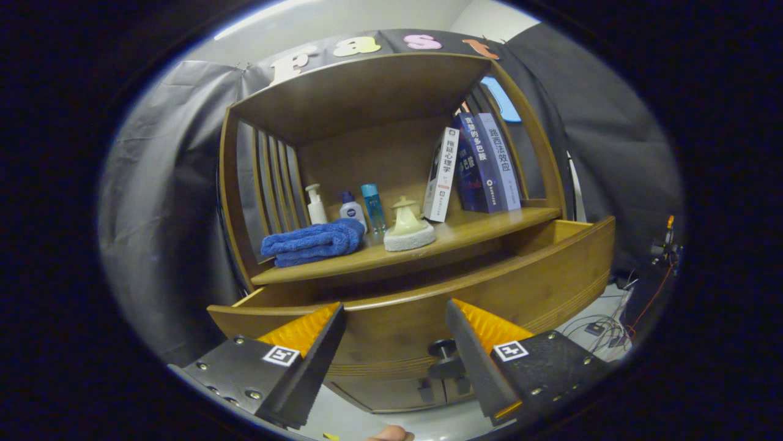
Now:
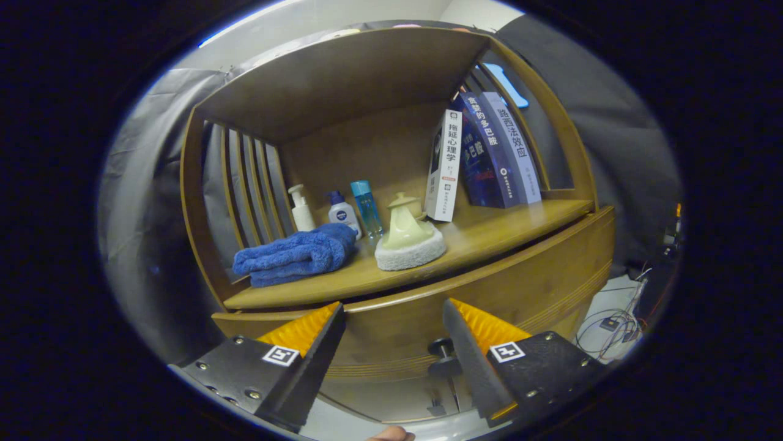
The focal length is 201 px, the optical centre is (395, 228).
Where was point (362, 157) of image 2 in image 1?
[371, 163]
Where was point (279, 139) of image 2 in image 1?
[298, 142]
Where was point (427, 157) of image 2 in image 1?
[427, 166]
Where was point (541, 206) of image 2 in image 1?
[520, 212]
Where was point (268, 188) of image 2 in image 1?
[288, 185]
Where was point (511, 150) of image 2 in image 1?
[497, 165]
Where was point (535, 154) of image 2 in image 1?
[517, 169]
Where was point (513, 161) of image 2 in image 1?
[498, 174]
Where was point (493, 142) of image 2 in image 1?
[482, 157]
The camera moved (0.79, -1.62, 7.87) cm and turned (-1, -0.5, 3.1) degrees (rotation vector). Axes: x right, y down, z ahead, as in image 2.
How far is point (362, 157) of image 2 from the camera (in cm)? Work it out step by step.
In image 1: (371, 163)
Lens distortion: too large to triangulate
Depth: about 49.8 cm
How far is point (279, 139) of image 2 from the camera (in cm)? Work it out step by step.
In image 1: (298, 142)
Lens distortion: too large to triangulate
Depth: about 44.4 cm
